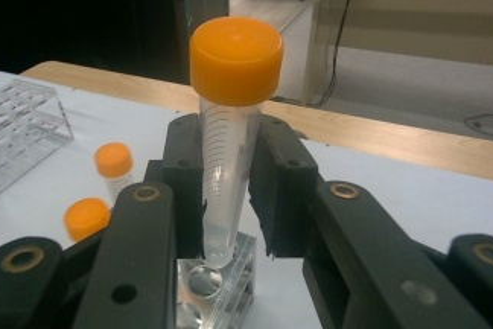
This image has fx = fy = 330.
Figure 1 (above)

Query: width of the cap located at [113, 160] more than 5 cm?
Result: no
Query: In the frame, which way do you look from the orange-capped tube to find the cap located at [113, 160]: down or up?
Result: down
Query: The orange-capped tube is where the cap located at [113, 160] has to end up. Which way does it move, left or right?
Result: right
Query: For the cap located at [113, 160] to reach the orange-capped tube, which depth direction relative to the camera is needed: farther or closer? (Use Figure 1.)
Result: closer
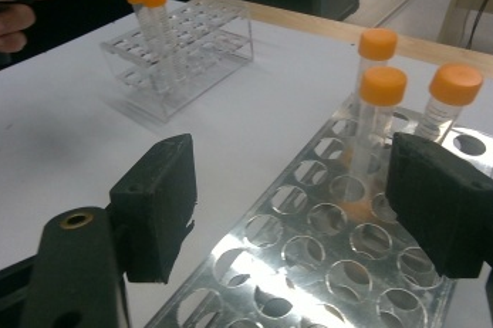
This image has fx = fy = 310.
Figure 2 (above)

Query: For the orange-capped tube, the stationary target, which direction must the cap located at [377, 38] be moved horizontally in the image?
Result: right
